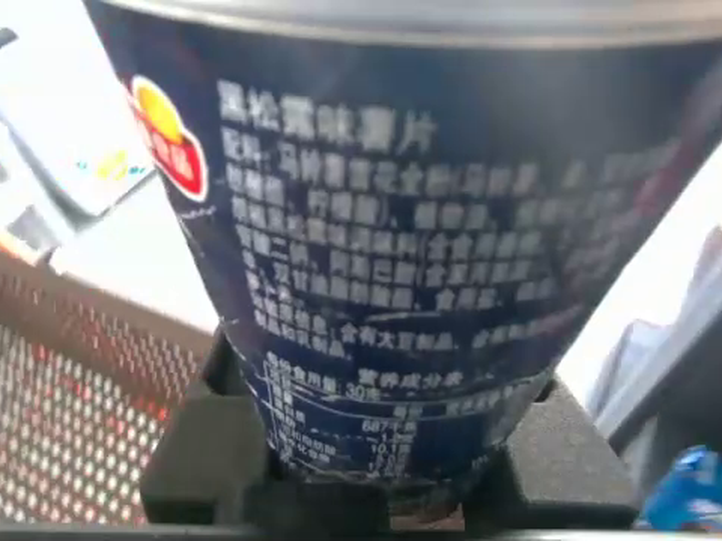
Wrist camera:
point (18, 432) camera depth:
13.2 in
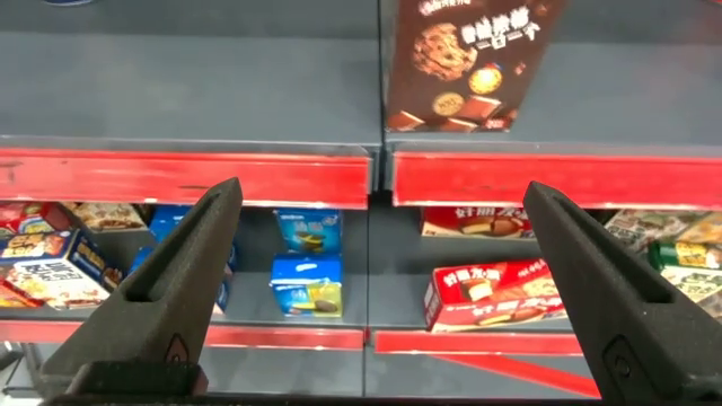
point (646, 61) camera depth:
12.5 in
